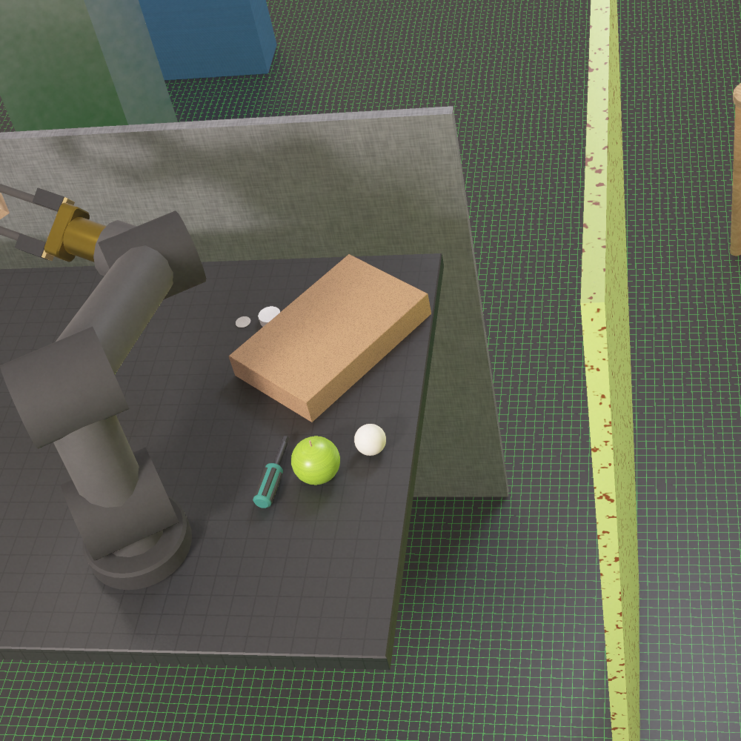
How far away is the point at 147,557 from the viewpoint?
175.0 cm

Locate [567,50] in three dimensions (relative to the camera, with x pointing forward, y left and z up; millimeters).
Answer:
(3961, -570, 929)

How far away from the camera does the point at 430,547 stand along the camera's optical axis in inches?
111.27

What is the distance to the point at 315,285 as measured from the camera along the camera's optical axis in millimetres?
2043

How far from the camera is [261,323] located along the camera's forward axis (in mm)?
2056

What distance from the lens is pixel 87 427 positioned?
1604 mm

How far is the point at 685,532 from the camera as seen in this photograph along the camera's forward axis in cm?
275.0

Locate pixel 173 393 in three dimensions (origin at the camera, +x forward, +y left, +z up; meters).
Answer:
(1.995, 0.288, -0.034)

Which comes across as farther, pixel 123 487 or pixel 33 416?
pixel 123 487

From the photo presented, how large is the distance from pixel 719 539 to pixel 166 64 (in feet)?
7.587

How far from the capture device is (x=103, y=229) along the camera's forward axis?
1913 mm

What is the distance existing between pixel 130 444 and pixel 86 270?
1.339 feet

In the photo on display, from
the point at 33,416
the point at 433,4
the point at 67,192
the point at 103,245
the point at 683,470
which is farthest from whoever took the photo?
the point at 433,4

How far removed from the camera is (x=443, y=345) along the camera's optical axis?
2.570m

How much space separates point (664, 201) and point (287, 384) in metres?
1.812

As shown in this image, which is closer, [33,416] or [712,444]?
[33,416]

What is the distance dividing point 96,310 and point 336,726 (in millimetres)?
1192
